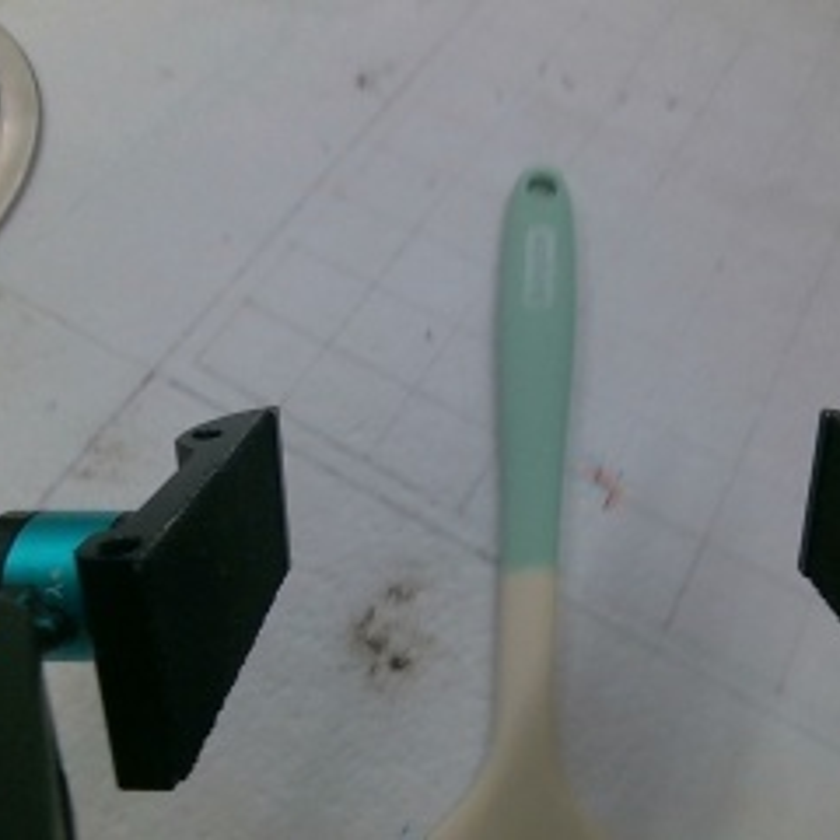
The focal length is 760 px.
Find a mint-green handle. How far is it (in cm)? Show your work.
Pixel: (537, 260)
Endpoints: (498, 369), (568, 369)
Apparent size = 568 - 498 = 70 px
Physical size ≈ 1.6 cm
Distance from the camera = focal length × physical size / apparent size = 760 × 1.6 / 70 = 17.4 cm
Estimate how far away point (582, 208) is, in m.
0.199
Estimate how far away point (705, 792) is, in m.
0.138
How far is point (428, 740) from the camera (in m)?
0.140
